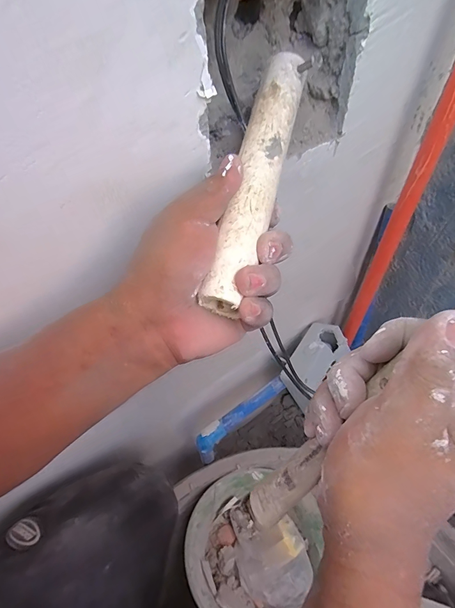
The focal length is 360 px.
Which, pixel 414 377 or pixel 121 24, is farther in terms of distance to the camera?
pixel 121 24

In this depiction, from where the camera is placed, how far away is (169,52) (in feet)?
0.651

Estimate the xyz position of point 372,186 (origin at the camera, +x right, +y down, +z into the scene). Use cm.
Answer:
(16.7, -13.5, 41.1)

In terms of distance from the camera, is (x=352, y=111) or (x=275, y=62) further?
(x=352, y=111)

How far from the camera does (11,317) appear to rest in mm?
256

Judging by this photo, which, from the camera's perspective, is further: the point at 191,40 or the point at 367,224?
the point at 367,224

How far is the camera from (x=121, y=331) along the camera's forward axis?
19.4 centimetres

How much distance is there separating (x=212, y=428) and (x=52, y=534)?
211mm

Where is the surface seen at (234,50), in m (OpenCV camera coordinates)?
(0.006, -0.210, 0.295)

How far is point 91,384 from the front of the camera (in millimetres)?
203

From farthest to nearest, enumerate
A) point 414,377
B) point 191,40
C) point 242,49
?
1. point 242,49
2. point 191,40
3. point 414,377

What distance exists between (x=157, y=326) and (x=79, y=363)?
0.162 feet

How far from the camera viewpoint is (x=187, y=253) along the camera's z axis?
0.624ft

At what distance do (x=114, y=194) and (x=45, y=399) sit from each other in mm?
133

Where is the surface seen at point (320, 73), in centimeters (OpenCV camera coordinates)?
(8.2, -20.2, 31.4)

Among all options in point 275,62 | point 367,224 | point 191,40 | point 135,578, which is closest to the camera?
point 191,40

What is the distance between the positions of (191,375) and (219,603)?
290mm

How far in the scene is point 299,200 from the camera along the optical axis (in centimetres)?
35.4

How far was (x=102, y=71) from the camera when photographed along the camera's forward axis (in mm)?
185

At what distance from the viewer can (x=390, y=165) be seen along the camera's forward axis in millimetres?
401

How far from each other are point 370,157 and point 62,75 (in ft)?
0.999

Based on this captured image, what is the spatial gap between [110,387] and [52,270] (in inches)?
3.95

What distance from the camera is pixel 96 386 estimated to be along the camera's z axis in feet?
0.667
